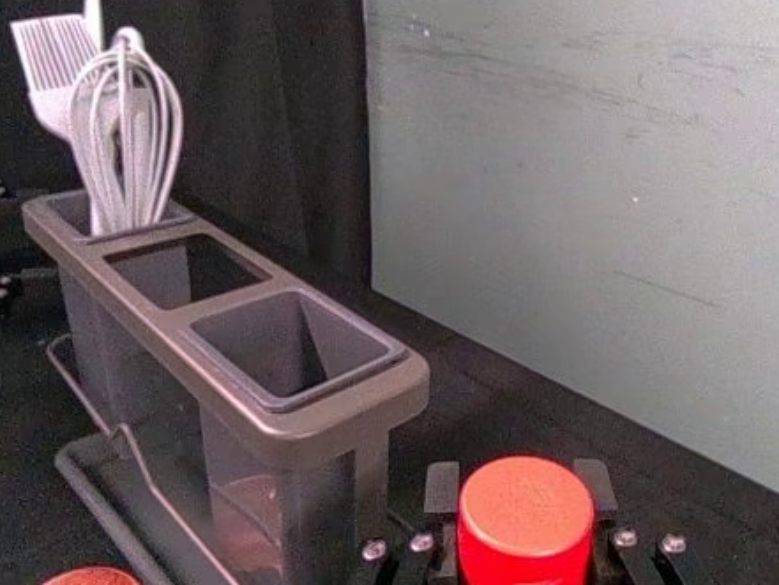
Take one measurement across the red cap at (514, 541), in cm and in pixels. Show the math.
Physical size ≈ 2.5 cm
Edges: (458, 541), (590, 541)
Size in pixels = 590 - 458 = 132 px
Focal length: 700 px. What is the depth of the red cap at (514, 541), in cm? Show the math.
Depth = focal length · physical size / size in pixels = 700 · 2.5 / 132 = 13.3 cm
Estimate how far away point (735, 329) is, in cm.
72.2
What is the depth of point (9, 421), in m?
0.429
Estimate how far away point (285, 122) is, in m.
0.962
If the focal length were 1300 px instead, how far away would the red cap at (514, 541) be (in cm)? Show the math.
Depth = focal length · physical size / size in pixels = 1300 · 2.5 / 132 = 24.6 cm
